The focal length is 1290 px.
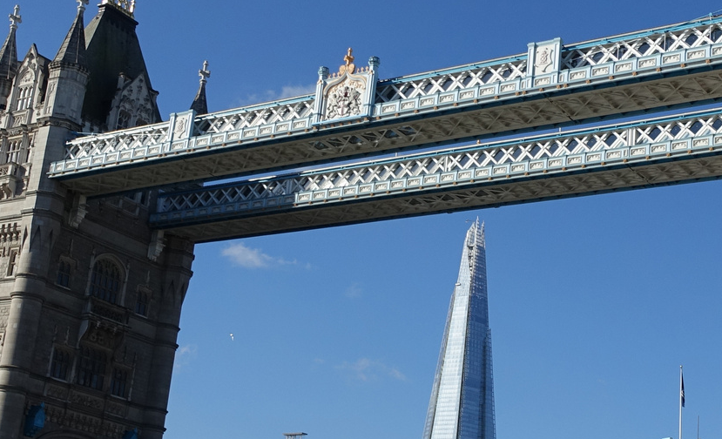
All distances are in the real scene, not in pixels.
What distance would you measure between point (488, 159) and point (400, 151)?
5.92m

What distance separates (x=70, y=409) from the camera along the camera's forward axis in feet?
200

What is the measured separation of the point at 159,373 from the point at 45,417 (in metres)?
7.39

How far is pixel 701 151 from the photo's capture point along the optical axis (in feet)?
154

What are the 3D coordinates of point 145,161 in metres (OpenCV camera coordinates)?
(-9.71, -2.61, 57.85)

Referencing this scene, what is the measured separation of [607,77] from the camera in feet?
154

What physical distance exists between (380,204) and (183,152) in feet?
29.6

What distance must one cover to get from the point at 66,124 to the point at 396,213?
17.2m

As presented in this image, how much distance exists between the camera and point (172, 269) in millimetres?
66809

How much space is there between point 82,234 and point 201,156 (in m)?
9.35

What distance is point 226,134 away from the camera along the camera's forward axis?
56369mm

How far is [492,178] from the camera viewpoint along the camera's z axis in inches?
2071

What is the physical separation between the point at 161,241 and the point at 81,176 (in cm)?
735

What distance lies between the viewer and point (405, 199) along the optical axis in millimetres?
56246

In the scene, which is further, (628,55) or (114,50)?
(114,50)

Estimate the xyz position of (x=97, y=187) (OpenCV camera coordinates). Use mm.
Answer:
(-12773, -1540, 62166)

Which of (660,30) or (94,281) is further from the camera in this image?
(94,281)

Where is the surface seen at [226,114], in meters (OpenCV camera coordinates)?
(-5.98, -4.66, 57.14)

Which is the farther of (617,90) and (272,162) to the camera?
(272,162)

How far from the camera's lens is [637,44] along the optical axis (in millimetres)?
47171

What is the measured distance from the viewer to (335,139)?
5441cm
